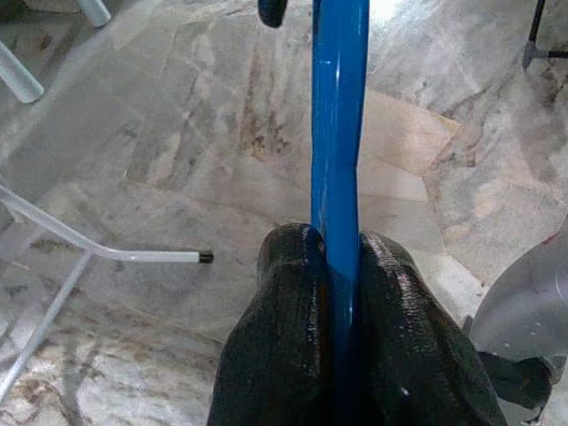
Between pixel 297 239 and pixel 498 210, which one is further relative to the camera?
pixel 498 210

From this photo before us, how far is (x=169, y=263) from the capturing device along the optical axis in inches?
38.49

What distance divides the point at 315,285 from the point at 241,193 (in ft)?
3.264

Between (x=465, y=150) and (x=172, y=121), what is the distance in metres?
0.785

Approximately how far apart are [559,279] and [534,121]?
885 mm

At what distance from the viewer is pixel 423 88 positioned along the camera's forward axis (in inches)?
45.55

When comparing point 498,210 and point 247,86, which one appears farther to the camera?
point 247,86

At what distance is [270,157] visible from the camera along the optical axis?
1.106 m

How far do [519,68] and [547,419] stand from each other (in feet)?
2.866

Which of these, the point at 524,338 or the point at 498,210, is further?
the point at 498,210

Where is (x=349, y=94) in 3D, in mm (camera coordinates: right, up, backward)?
(11, 21, -76)

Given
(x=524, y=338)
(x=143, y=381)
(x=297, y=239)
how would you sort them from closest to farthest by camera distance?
1. (x=297, y=239)
2. (x=524, y=338)
3. (x=143, y=381)

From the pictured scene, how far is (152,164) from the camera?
1.165m

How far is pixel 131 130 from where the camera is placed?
125.8 cm

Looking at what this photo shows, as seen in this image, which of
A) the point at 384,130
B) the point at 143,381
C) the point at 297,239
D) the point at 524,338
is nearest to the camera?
the point at 297,239

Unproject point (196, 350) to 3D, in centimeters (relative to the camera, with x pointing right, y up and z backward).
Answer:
(-17.1, -26.8, -85.6)

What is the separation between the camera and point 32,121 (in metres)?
1.368

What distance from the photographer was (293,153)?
3.616ft

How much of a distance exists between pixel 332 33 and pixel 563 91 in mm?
1233

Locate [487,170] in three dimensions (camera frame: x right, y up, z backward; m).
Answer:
(0.462, 0.096, -0.971)

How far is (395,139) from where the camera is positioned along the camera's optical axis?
1.071 metres

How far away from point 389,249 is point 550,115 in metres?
1.161

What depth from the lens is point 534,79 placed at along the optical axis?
1.108m
